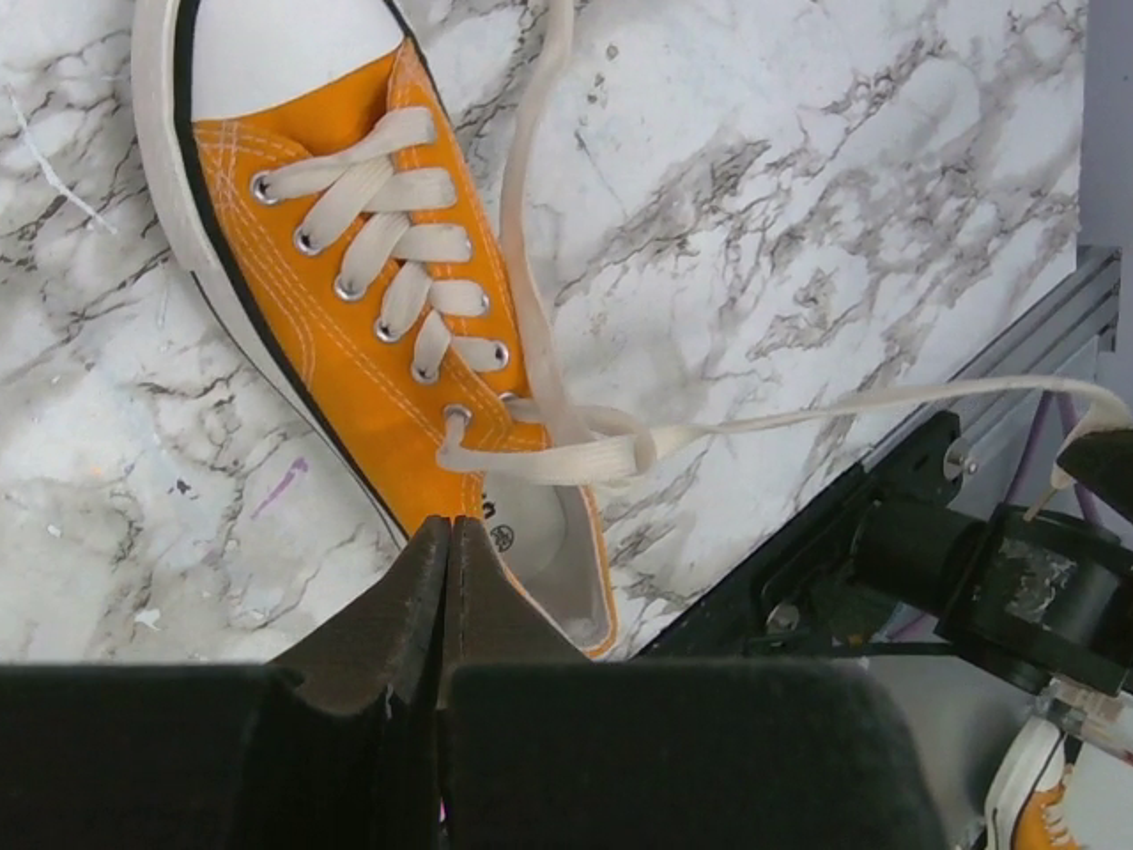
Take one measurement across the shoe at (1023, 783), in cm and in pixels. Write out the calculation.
Physical size ≈ 7.0 cm
Opposite edges: (992, 783), (1066, 783)
Size in pixels = 1066 - 992 = 74 px
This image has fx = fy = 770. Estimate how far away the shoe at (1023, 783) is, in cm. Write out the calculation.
Distance = focal length × physical size / size in pixels = 770 × 7.0 / 74 = 72.8 cm
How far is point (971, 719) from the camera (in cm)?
67.3
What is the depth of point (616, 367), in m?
0.339
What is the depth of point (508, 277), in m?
0.247
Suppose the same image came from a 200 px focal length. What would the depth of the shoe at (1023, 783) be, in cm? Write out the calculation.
Distance = focal length × physical size / size in pixels = 200 × 7.0 / 74 = 18.9 cm
